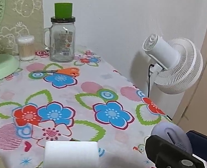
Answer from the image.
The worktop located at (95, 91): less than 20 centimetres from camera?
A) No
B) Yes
A)
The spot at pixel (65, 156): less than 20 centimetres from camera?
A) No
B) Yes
B)
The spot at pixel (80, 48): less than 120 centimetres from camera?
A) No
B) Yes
B)
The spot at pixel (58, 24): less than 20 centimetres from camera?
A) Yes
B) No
B)
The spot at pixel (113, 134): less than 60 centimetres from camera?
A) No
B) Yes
B)
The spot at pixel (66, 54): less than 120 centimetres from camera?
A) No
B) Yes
B)
